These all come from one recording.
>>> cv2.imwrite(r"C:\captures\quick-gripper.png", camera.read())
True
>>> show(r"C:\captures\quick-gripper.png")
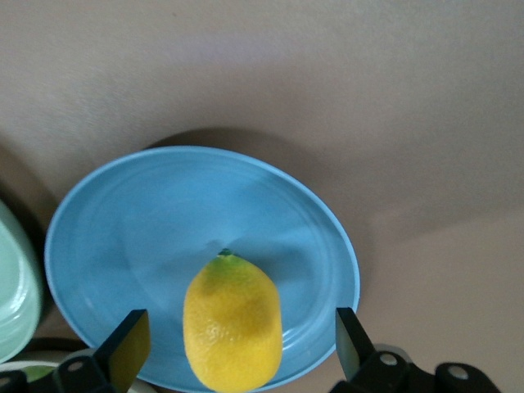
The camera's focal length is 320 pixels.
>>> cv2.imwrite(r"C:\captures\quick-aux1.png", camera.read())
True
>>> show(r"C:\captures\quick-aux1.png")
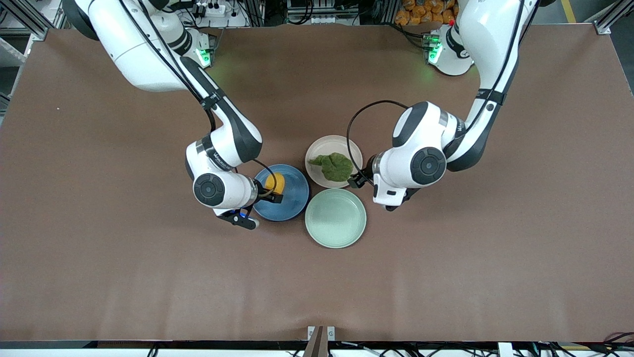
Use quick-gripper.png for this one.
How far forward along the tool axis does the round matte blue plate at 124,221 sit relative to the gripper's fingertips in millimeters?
49 mm.
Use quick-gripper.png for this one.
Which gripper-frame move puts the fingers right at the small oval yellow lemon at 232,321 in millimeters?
7 mm to the left, 13 mm down and 15 mm forward.
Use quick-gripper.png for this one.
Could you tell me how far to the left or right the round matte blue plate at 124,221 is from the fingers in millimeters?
81 mm to the left.
